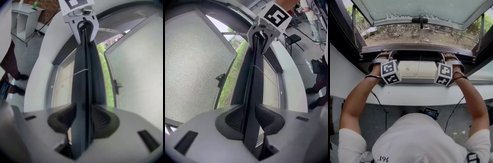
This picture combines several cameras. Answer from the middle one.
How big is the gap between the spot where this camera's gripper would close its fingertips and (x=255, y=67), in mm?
101

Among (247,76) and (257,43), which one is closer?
(247,76)

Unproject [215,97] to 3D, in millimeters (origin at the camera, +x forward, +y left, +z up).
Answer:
(335, 247, -123)

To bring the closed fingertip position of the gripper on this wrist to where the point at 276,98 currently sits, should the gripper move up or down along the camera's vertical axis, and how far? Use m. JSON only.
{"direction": "down", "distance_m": 0.215}

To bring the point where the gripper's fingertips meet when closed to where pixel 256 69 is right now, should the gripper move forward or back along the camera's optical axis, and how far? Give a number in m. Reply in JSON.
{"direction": "forward", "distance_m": 0.034}

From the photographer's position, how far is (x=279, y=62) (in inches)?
34.03

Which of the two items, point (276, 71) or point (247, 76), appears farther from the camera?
point (276, 71)

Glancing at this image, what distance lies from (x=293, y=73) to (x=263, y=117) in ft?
3.02

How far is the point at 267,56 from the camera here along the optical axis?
0.54 meters

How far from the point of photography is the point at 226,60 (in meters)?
0.46

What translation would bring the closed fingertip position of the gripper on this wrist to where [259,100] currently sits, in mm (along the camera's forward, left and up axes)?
(21, -23, -4)

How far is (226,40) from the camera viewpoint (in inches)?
16.09

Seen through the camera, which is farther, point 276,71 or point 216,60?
point 276,71

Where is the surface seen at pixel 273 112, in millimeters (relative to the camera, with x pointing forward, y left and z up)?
(58, -39, -46)

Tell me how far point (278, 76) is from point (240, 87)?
848 mm

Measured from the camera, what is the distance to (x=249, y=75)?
0.426ft

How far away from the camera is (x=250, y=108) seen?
4.14 inches

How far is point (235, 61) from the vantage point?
20.45 inches

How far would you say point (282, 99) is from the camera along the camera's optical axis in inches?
22.12

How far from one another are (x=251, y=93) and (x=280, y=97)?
695 mm

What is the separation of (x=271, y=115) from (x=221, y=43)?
0.65m

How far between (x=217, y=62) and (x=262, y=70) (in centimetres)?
40.7

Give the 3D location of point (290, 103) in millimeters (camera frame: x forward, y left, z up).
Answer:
(471, -599, -302)

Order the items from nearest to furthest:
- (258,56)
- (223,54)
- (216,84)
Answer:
1. (258,56)
2. (216,84)
3. (223,54)

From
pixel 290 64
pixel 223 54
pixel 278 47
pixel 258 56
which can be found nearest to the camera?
pixel 258 56

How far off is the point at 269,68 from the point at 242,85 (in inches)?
27.75

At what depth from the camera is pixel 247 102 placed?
10.8 cm
